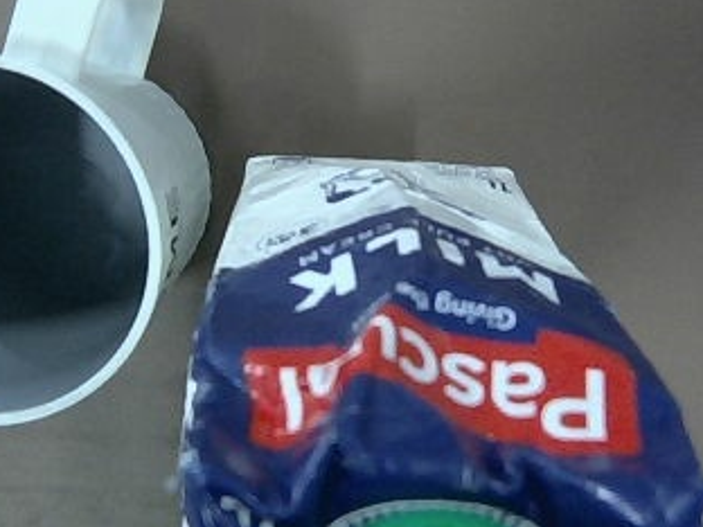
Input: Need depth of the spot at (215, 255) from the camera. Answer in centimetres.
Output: It's roughly 32.5 centimetres from the lens.
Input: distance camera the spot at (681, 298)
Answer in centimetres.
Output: Approximately 32.8 centimetres.
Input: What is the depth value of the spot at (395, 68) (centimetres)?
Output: It's roughly 31.3 centimetres from the lens.
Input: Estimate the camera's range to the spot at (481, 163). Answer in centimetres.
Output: It's about 31.8 centimetres away.
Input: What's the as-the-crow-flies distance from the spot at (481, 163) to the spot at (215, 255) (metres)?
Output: About 0.087 metres.
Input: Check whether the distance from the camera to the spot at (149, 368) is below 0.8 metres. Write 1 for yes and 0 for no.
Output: 1
